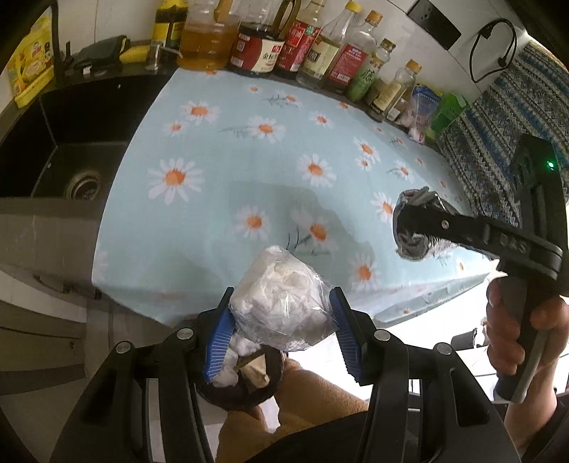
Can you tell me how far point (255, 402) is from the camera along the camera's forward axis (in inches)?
16.43

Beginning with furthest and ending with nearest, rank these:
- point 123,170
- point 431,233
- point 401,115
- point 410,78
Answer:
point 401,115
point 410,78
point 123,170
point 431,233

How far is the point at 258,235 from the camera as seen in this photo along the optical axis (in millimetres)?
225

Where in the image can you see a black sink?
[71,152]

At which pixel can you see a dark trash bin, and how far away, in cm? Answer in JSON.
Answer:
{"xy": [242, 384], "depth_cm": 48.9}

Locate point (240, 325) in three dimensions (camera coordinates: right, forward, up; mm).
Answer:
(-23, 105, -45)

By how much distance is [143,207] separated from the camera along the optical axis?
0.190 m

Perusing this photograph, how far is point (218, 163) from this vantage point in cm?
24.5

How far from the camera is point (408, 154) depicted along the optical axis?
18.36 inches

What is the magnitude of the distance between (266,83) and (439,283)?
0.521 meters

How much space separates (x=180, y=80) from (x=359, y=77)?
1.360 ft

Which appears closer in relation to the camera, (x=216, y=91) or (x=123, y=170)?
(x=123, y=170)

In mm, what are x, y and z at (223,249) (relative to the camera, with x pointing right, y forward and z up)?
(-60, 206, -11)

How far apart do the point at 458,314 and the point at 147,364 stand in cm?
245.9

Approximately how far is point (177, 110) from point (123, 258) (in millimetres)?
231

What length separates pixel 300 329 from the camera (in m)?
0.097

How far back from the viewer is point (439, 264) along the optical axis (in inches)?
12.97

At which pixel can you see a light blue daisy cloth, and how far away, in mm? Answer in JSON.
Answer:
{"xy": [248, 171], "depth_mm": 256}

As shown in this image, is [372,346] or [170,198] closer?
[372,346]

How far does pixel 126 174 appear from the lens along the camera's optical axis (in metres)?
0.194
